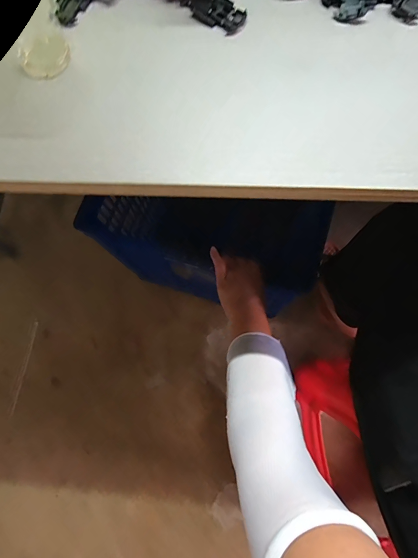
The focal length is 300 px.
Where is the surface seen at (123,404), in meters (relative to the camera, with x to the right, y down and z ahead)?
(-0.247, 0.365, 0.880)

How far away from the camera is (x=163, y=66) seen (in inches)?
10.34

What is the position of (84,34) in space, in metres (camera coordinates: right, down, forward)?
(-0.111, -0.218, 0.270)

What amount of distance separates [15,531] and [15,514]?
4.0cm

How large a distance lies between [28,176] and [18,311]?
88.1 centimetres

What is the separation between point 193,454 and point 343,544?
2.431 feet

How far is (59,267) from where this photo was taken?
3.198ft

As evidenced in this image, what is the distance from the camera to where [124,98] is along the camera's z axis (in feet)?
0.847

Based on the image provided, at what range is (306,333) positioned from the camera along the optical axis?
34.94 inches

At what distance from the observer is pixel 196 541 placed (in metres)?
0.808

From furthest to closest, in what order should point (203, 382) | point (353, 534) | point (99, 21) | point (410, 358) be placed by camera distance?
point (203, 382) > point (410, 358) > point (99, 21) > point (353, 534)

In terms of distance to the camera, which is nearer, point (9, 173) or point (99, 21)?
point (9, 173)

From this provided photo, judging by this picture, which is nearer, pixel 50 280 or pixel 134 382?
pixel 134 382

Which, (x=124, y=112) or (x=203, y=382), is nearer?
(x=124, y=112)

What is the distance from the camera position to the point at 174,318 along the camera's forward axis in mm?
931

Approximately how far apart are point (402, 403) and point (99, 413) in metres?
0.800

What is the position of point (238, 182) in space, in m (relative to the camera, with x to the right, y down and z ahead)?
(0.023, -0.073, 0.230)

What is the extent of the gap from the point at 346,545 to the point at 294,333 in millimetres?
730

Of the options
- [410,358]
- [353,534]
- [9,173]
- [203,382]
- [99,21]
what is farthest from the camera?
[203,382]

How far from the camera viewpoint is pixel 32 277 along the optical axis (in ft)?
3.239

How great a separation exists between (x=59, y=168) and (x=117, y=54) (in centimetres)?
11.9

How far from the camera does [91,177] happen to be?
0.237 metres

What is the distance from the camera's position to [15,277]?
987 millimetres
